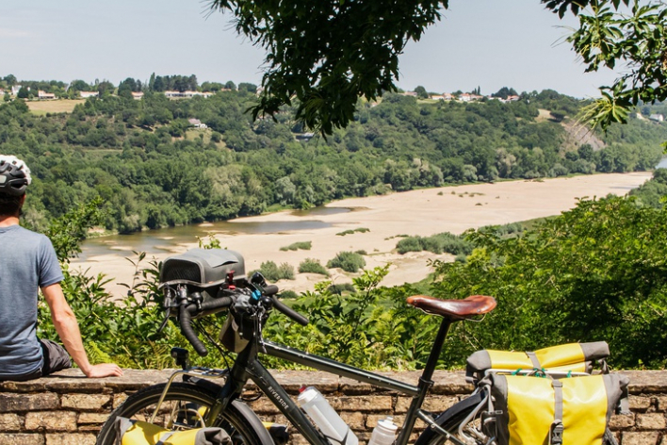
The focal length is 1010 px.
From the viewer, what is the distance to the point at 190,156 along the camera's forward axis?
62.5 metres

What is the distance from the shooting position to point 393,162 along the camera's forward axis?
61.7m

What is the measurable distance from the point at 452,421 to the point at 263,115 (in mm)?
7294

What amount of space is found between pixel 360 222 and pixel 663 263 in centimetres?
3060

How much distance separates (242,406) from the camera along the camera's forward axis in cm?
363

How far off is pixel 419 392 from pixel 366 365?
132 inches

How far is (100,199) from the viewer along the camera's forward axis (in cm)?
1183

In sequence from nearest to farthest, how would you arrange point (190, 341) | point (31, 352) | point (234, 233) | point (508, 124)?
point (190, 341) < point (31, 352) < point (234, 233) < point (508, 124)

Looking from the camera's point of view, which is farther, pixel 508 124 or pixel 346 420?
pixel 508 124

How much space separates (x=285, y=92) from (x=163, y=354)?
12.2 ft

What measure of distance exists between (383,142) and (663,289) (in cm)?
6629

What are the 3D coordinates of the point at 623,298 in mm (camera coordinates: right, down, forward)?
(2613, 689, 9252)

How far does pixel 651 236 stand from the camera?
11.1 m

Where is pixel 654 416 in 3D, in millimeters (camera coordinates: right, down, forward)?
(1607, 972, 5112)

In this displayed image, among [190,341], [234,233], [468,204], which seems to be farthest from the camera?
[468,204]

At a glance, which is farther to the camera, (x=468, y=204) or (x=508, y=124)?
(x=508, y=124)

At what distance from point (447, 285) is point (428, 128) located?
7046cm

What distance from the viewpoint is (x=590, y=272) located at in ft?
32.5

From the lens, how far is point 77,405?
4.84m

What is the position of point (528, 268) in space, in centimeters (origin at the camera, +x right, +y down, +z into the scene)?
(202, 48, 1062)

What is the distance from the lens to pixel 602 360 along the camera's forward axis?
368 centimetres

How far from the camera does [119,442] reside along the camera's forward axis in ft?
12.4

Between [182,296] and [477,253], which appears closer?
[182,296]
